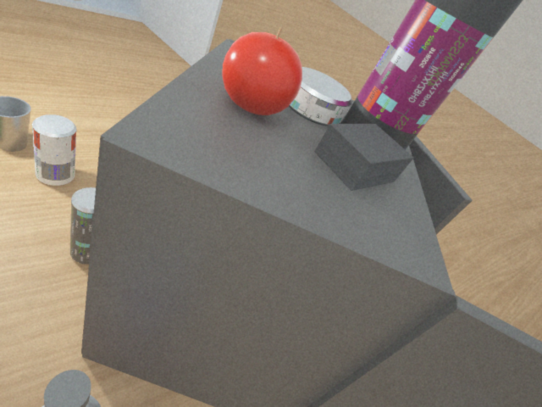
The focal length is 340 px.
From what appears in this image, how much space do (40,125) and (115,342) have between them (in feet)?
1.316

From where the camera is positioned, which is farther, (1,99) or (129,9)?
(129,9)

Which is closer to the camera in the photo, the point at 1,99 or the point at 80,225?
the point at 80,225

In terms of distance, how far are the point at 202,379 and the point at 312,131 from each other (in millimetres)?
346

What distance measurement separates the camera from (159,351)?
421mm

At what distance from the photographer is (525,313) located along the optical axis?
3.194ft

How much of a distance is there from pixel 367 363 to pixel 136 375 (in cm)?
32.1

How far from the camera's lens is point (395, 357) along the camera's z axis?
12.58 inches

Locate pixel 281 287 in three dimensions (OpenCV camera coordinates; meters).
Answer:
(0.010, 0.075, 0.306)

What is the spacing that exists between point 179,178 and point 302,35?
235.9cm

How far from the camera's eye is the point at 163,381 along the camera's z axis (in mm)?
473

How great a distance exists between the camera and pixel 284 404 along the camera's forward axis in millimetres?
446

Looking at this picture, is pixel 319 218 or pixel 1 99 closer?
pixel 319 218

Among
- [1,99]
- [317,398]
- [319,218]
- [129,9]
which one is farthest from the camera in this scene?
[129,9]

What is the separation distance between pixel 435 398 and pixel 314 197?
0.777 feet

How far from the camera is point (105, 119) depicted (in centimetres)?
85.7

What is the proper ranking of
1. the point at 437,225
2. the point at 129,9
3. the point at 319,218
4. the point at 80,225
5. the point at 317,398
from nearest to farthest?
the point at 319,218, the point at 317,398, the point at 437,225, the point at 80,225, the point at 129,9

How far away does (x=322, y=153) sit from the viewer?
34.9cm

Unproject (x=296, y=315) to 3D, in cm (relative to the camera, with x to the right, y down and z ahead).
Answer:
(2.5, 10.7, 32.6)

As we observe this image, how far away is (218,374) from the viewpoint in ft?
1.408

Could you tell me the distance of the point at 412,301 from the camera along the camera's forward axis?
0.286 meters

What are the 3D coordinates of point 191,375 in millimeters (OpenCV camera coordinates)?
(-104, 224, 444)

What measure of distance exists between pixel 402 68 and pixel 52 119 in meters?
0.583
